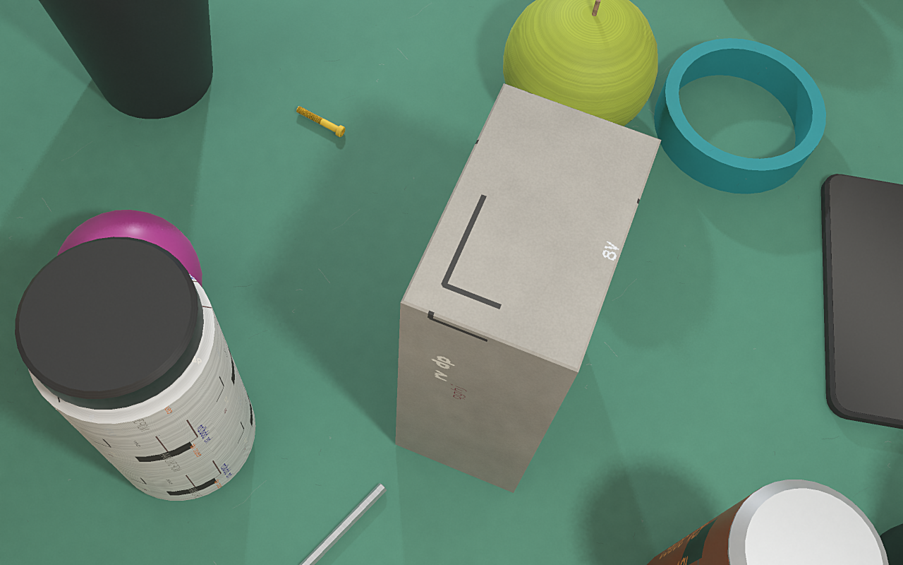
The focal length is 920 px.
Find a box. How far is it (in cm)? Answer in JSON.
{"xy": [514, 283], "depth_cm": 29.8}
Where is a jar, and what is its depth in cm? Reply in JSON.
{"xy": [137, 365], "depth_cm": 30.0}
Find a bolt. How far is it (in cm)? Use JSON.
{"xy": [322, 121], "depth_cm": 51.3}
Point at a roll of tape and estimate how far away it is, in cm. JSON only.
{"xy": [760, 73], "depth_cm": 54.2}
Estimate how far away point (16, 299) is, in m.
0.459
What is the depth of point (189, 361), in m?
0.313
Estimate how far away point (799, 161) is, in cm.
49.9
